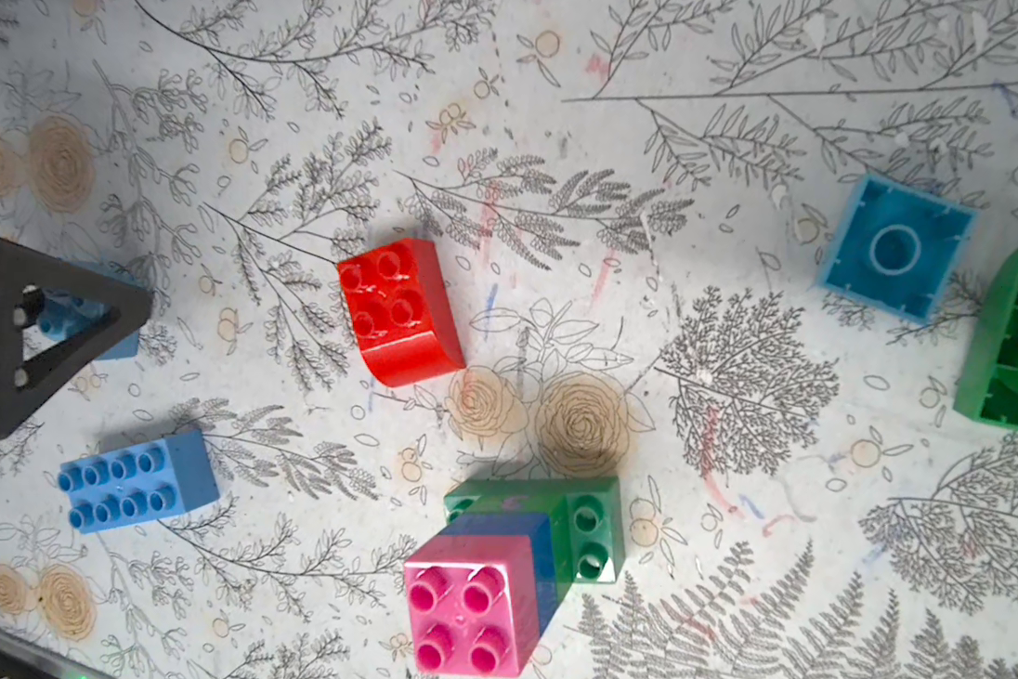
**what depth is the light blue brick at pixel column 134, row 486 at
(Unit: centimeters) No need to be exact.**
Roughly 27 centimeters.

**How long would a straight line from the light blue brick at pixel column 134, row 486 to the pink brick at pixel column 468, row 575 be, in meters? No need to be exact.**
Looks like 0.19 meters.

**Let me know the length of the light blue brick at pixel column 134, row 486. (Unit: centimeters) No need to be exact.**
close to 7 centimeters

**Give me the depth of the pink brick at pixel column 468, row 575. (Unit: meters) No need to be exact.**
About 0.17 meters.

